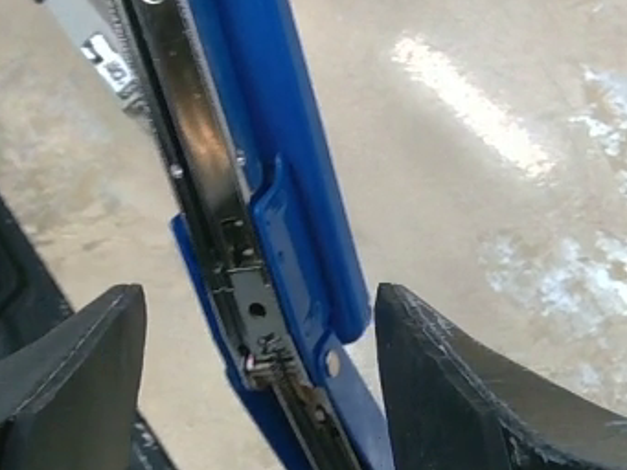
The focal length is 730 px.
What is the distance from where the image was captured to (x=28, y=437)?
79mm

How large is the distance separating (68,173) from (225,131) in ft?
0.983

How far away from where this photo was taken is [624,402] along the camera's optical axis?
0.296 metres

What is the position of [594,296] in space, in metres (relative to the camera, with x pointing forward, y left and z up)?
(0.306, -0.115, -0.025)

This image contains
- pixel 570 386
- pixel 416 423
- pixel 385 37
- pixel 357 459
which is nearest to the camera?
pixel 416 423

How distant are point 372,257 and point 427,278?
0.027 metres

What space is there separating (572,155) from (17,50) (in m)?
0.336

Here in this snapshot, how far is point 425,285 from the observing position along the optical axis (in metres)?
0.331

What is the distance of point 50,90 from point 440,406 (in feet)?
1.301

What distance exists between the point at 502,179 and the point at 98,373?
0.825ft

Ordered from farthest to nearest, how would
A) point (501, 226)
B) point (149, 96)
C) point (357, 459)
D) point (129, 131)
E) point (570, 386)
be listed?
point (129, 131) → point (501, 226) → point (570, 386) → point (357, 459) → point (149, 96)

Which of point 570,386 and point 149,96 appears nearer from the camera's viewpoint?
point 149,96

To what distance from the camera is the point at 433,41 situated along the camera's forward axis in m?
0.350

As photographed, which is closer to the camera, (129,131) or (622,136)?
(622,136)

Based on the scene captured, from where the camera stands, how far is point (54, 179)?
16.41 inches

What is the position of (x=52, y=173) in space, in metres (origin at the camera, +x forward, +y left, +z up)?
(0.418, 0.155, 0.037)

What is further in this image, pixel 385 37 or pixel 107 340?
pixel 385 37

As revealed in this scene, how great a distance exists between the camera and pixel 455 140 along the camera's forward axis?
0.338 metres

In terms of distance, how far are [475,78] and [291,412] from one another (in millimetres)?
220

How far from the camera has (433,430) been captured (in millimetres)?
96

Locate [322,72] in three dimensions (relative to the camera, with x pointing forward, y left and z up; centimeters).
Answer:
(36.8, -0.4, 8.3)

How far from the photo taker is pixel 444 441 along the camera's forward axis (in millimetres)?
91

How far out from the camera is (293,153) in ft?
0.507
